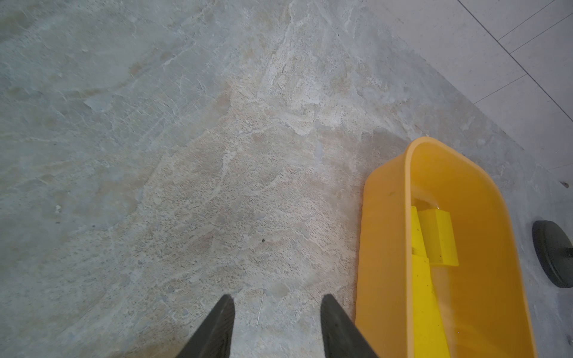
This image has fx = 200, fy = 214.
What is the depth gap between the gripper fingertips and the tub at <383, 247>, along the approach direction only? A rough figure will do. 7 cm
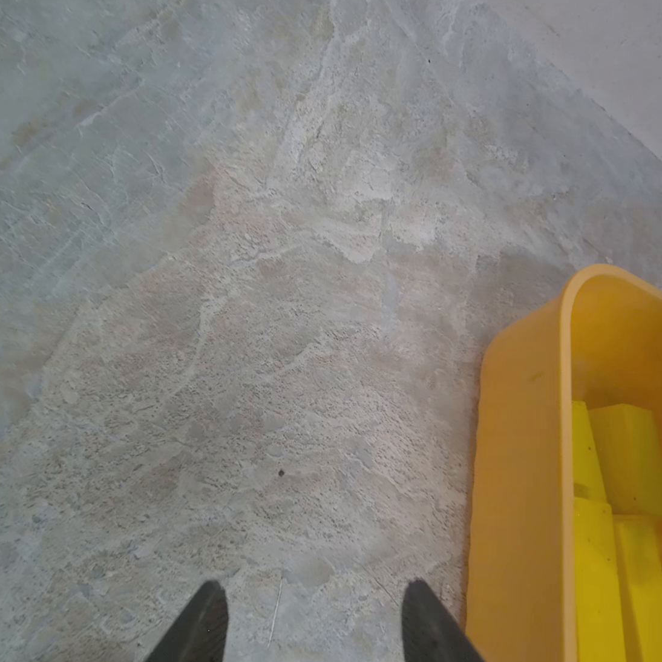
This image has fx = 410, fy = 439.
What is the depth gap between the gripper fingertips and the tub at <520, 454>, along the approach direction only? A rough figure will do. 9 cm
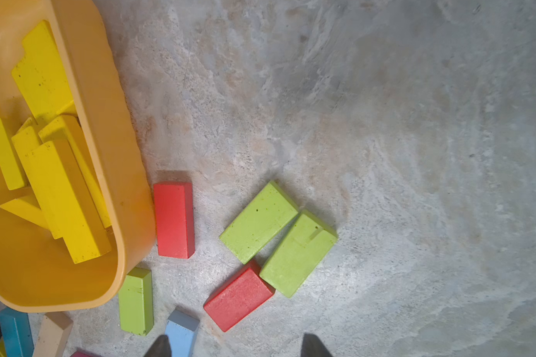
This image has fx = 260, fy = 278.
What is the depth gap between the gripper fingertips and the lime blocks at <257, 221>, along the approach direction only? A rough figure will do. 11 cm
